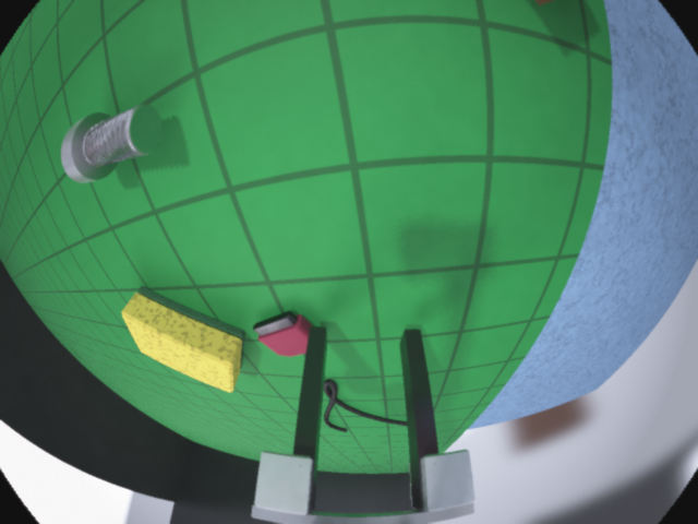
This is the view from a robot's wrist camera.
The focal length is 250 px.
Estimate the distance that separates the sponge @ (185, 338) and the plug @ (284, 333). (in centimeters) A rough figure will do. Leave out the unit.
6

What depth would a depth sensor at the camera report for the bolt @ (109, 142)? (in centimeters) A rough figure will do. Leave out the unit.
5

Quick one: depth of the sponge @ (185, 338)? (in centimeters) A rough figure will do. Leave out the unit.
13

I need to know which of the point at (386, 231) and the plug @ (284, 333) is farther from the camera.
plug @ (284, 333)

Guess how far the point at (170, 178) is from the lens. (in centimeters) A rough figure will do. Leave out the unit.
9

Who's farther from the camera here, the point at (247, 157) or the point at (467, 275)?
point at (467, 275)

